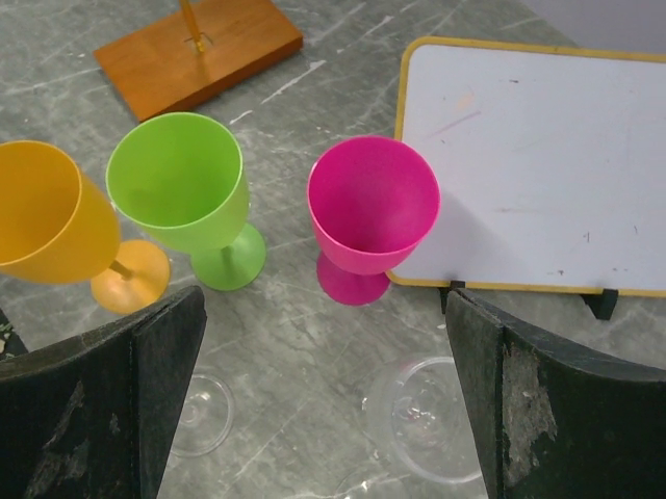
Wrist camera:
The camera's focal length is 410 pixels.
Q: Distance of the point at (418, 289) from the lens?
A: 40.5 cm.
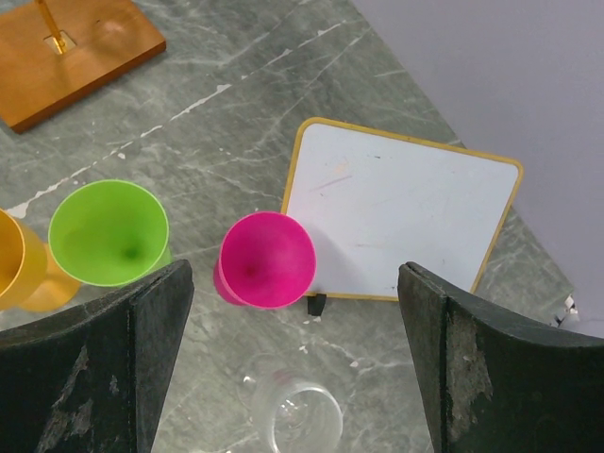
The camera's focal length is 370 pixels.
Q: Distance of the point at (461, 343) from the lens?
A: 9.2 cm.
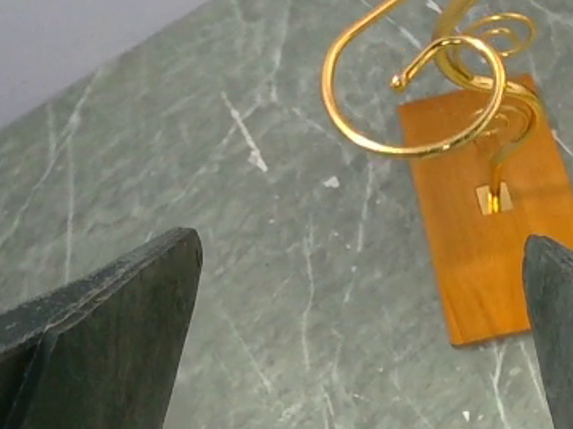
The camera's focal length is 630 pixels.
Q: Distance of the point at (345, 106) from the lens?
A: 57.7 cm.
